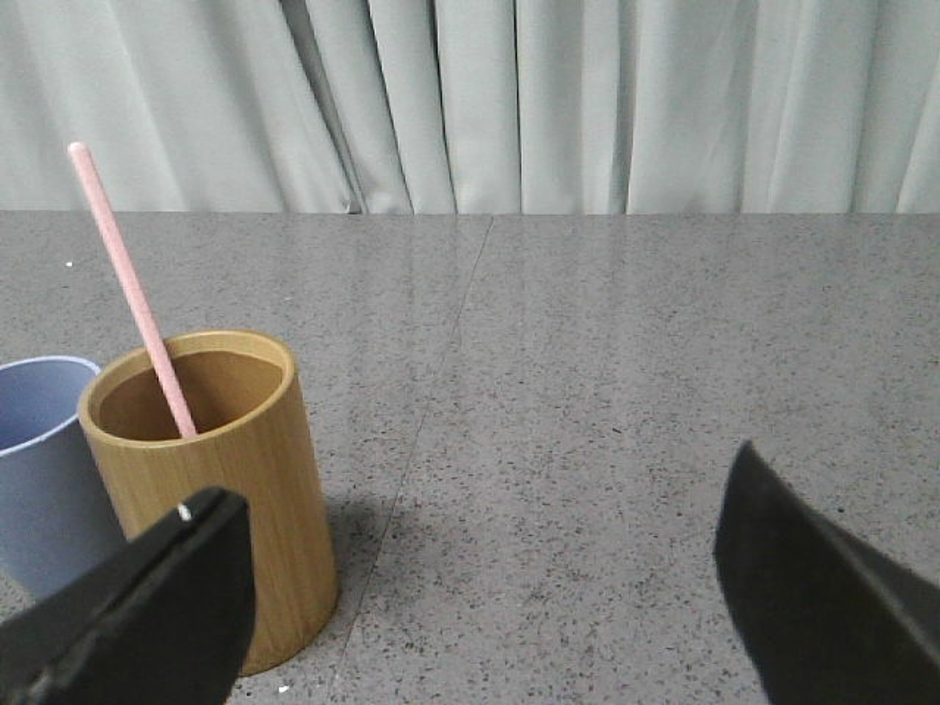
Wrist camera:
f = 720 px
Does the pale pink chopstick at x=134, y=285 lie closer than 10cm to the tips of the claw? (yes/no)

no

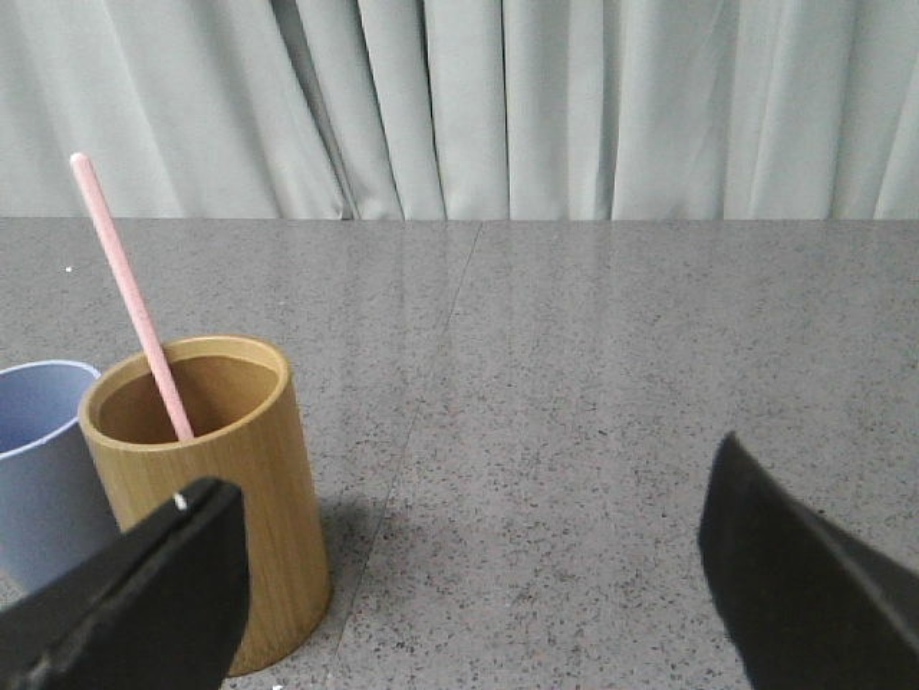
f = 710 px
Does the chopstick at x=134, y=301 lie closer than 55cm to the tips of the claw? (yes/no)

yes

